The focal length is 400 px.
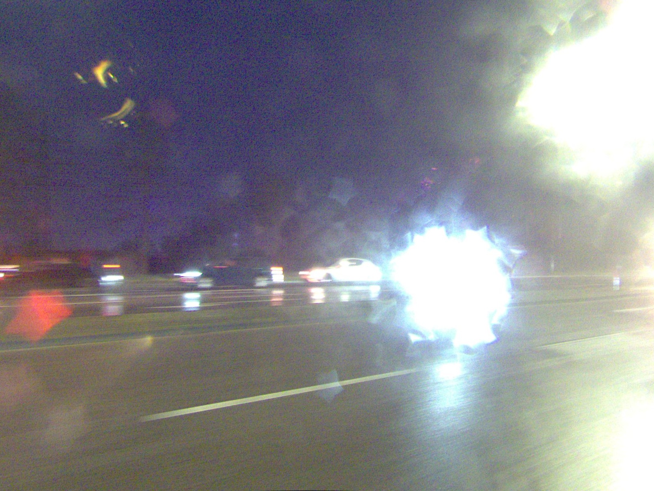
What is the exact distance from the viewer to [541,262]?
52950 mm

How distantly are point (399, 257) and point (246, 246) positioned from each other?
1895 centimetres

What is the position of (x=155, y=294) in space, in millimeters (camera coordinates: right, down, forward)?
(-5439, 1500, 12552)

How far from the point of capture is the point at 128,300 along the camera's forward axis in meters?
10.8

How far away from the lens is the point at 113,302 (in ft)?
34.3

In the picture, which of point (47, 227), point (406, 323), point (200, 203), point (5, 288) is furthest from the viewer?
point (200, 203)

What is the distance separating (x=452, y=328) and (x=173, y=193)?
26755mm

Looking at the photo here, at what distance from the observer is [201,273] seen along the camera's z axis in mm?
16930

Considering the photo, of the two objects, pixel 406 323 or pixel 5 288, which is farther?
pixel 5 288

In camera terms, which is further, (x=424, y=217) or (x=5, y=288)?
(x=424, y=217)

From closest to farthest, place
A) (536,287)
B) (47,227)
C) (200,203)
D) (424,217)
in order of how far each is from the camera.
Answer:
(536,287), (47,227), (200,203), (424,217)

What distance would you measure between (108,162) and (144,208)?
381 centimetres

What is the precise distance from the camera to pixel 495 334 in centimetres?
755

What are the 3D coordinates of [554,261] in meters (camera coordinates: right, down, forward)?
(30.38, 2.05, 55.18)

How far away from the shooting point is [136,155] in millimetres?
29222

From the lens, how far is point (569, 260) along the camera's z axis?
6174 centimetres

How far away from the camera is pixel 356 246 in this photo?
4801 cm

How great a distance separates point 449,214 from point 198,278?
3360 cm

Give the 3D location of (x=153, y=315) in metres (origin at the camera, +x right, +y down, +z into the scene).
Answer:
(-3.34, 1.30, 7.62)

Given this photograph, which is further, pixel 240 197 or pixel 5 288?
pixel 240 197

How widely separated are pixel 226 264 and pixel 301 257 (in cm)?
4234

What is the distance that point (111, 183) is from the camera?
28.2 metres

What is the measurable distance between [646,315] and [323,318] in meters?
8.22
